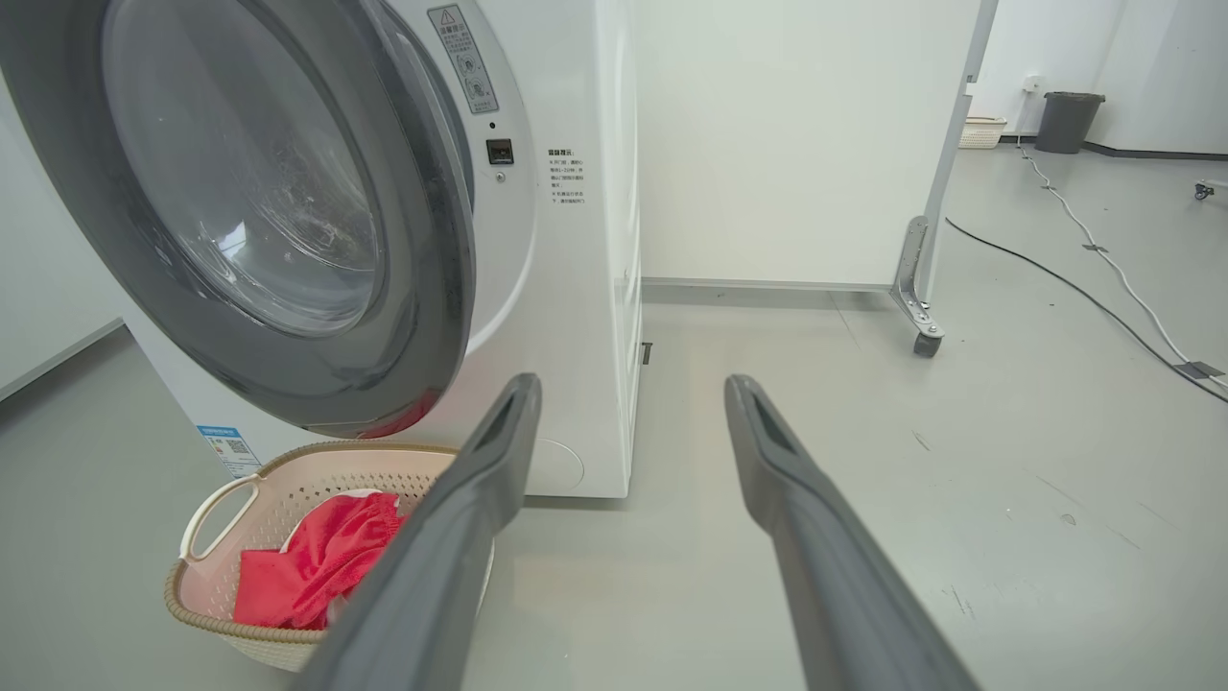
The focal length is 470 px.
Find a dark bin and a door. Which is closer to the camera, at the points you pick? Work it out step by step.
Dark bin: pixel (1066, 119), depth ≈ 238.5 cm
Door: pixel (421, 288), depth ≈ 31.9 cm
Comparison: 31.9 < 238.5
Closer: door
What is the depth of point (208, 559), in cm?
45.8
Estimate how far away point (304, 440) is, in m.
0.599
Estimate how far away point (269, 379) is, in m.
0.474
